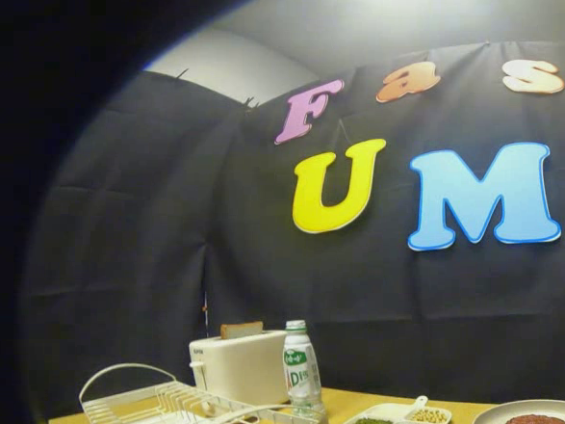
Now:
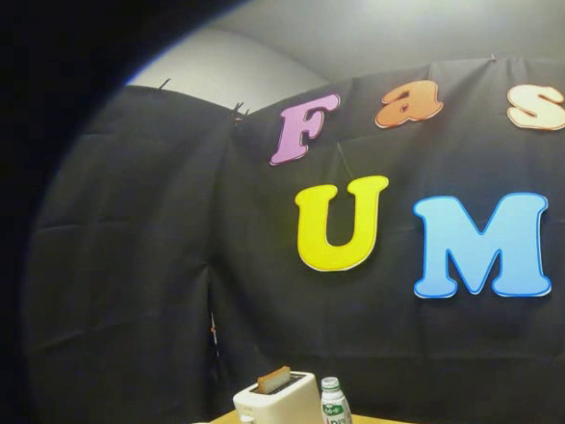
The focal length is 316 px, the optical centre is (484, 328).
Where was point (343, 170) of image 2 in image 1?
[343, 140]
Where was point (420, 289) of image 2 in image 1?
[414, 241]
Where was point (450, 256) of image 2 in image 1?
[448, 205]
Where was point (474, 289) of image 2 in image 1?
[474, 237]
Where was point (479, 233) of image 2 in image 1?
[478, 181]
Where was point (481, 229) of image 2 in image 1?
[480, 177]
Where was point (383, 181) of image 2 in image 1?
[380, 143]
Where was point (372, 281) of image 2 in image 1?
[364, 241]
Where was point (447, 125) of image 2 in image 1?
[444, 95]
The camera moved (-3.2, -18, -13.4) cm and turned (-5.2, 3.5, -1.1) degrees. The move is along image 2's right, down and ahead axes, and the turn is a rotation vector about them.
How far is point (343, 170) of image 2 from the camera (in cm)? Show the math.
Same point in image 1: (343, 140)
Lens distortion: too large to triangulate
Depth ≈ 75.8 cm
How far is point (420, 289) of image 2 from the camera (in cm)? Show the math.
Same point in image 1: (414, 241)
Lens distortion: too large to triangulate
Depth ≈ 79.3 cm
